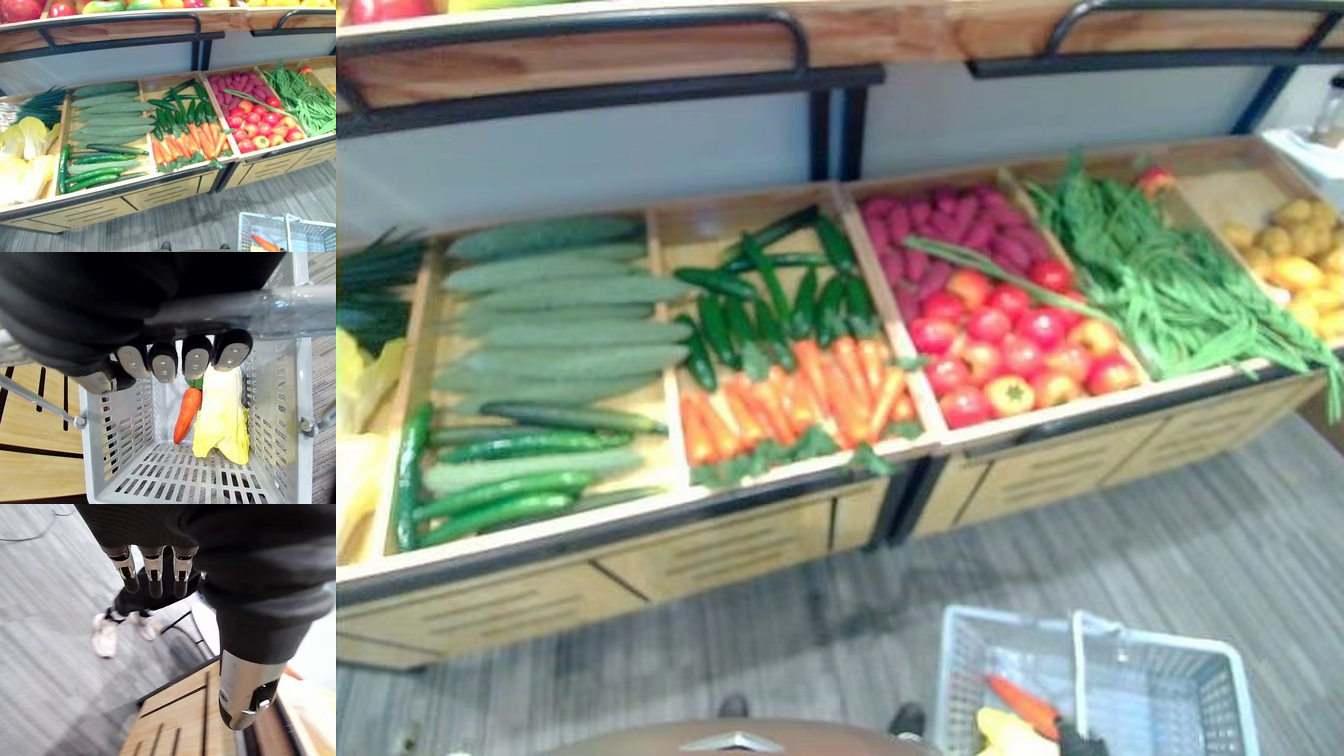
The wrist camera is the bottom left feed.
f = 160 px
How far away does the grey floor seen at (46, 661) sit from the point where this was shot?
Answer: 62.8 cm
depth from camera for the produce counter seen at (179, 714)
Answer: 48.1 cm
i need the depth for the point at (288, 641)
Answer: 7.0 cm
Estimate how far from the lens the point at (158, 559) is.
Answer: 13.2 cm
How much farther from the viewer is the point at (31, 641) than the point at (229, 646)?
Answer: 54.3 cm
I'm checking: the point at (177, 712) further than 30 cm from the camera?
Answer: yes
